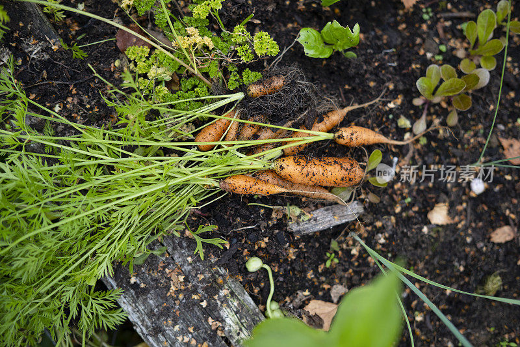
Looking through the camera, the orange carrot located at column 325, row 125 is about 34 cm away.
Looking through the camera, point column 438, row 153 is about 38 cm away.
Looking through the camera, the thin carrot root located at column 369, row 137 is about 35 cm away.
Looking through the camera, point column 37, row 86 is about 32 cm away.
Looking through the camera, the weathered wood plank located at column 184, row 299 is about 32 cm away.
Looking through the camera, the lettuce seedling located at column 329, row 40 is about 34 cm away.
